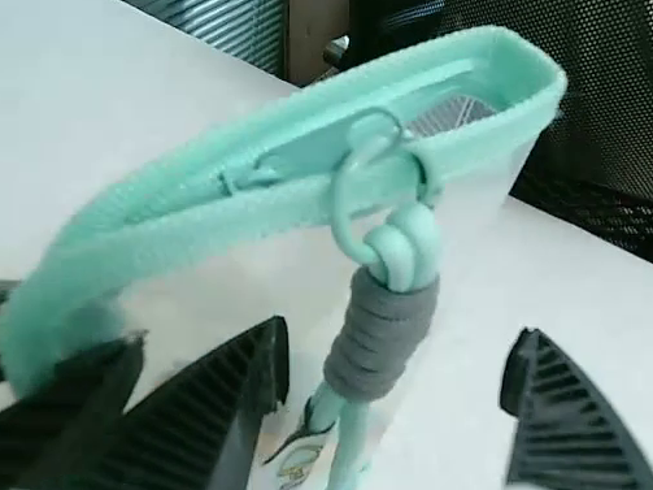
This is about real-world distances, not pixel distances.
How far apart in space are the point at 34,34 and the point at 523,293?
425mm

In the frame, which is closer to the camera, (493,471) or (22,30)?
(493,471)

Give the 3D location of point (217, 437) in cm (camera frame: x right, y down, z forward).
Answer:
(-1.8, 3.3, 10.0)

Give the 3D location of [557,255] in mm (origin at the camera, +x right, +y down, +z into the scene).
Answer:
(154, 7, 401)

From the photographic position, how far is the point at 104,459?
88 millimetres

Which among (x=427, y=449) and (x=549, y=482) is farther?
(x=427, y=449)

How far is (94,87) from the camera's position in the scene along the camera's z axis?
1.450ft

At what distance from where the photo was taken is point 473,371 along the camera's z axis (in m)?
0.34

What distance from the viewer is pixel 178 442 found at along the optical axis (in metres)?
0.10

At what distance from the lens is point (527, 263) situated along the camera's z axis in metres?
0.39

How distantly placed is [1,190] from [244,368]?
1.054 ft

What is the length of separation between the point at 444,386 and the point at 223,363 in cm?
23.6

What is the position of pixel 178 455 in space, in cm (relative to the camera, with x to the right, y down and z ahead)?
(-2.4, 3.3, 9.3)

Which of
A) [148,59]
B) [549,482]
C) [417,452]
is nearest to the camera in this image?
[549,482]

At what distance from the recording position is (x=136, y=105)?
0.44 metres

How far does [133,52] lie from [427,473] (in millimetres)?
383

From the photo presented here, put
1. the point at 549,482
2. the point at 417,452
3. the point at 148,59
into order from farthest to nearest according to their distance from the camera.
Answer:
the point at 148,59, the point at 417,452, the point at 549,482

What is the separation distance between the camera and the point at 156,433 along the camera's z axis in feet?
0.32

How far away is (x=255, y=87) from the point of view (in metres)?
0.47

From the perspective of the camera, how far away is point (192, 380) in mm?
115

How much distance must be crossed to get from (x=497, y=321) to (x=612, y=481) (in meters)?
0.29

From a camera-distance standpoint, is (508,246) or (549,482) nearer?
(549,482)

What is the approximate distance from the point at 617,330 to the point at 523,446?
32.0 centimetres
